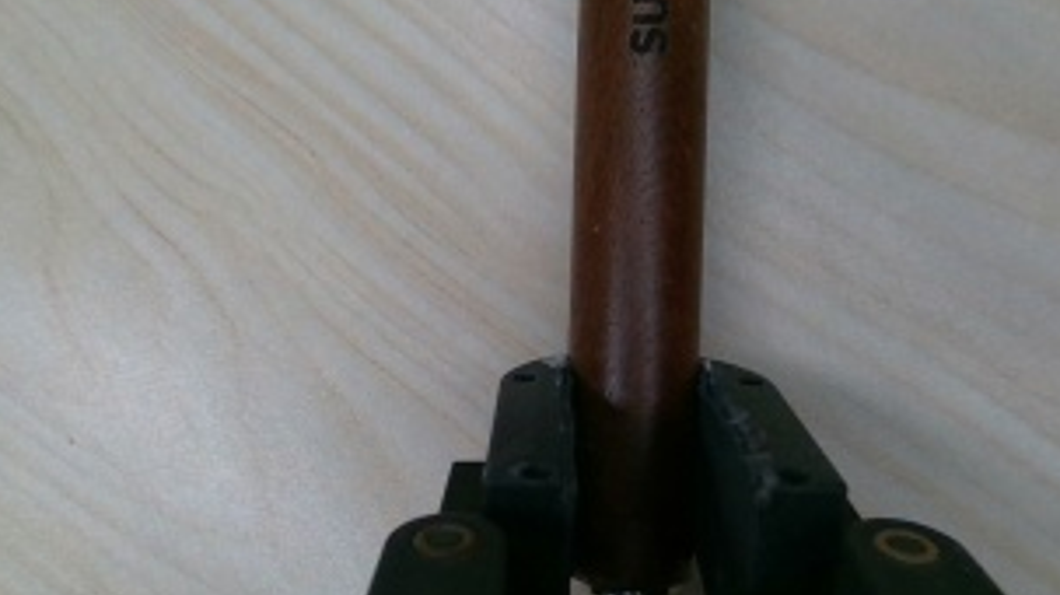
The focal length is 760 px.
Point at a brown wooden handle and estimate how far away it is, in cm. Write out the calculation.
Position in the image: (613, 397)
Endpoints: (575, 265), (701, 269)
Apparent size = √((701 - 575)² + (269 - 265)²) = 126 px
True size ≈ 1.4 cm
Depth = focal length × true size / apparent size = 760 × 1.4 / 126 = 8.4 cm
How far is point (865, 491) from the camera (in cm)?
11.1
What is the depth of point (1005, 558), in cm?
10.8
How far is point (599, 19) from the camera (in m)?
0.085
